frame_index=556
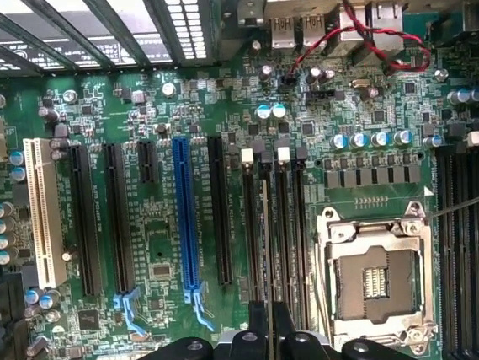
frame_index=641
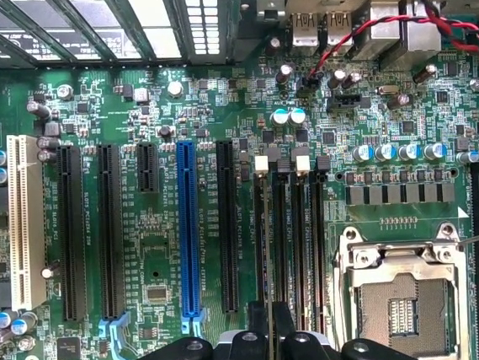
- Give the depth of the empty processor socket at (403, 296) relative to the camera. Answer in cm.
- 18.1 cm
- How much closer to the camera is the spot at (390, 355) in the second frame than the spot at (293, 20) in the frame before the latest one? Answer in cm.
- 10.4 cm
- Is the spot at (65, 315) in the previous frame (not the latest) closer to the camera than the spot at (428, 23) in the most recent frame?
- No
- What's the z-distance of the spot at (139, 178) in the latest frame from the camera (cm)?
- 17.2 cm
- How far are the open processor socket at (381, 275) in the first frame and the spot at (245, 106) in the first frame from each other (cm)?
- 13.9 cm
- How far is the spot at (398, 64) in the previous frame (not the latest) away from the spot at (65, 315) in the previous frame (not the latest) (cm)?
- 25.6 cm
